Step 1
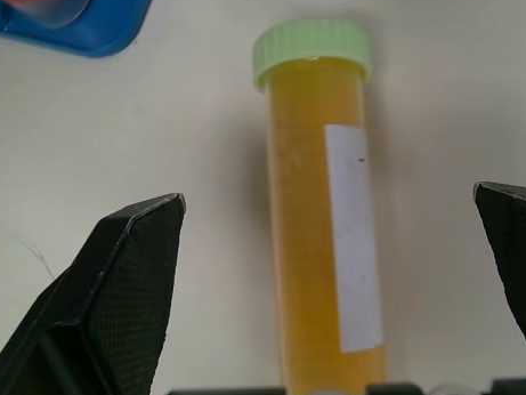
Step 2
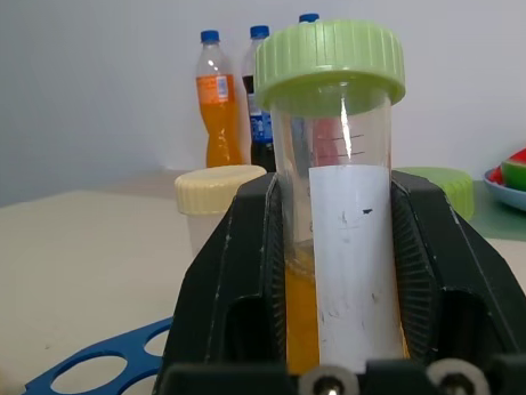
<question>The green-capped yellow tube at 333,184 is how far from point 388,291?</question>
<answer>0.023 meters</answer>
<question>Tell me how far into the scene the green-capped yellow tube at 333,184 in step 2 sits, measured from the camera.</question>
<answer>Around 0.085 meters.</answer>
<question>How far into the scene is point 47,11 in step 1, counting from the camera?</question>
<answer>Its depth is about 0.153 meters.</answer>
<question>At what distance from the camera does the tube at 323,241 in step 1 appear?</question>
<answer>Its depth is about 0.116 meters.</answer>
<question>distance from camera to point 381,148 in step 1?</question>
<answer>Around 0.138 meters.</answer>
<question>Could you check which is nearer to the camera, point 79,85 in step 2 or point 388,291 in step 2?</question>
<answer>That's point 388,291 in step 2.</answer>
